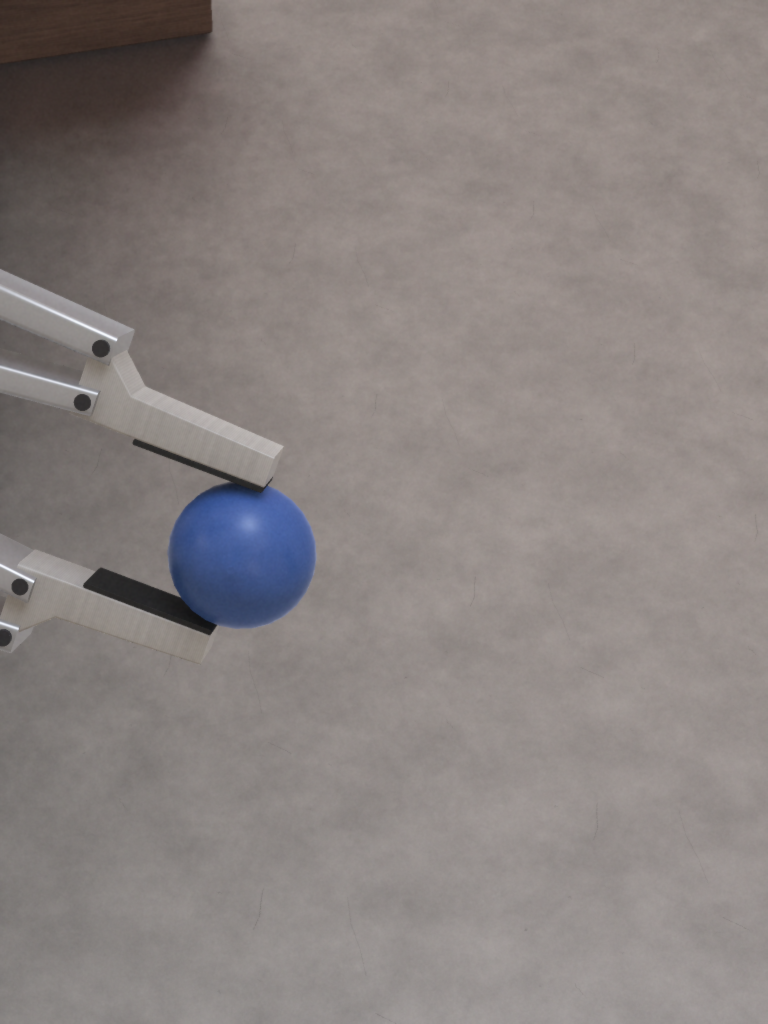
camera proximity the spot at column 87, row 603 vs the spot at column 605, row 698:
spot at column 87, row 603
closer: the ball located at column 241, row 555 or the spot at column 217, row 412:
ball located at column 241, row 555
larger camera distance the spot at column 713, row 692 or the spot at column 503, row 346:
spot at column 503, row 346
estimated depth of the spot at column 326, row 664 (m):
1.73
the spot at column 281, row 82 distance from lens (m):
2.45
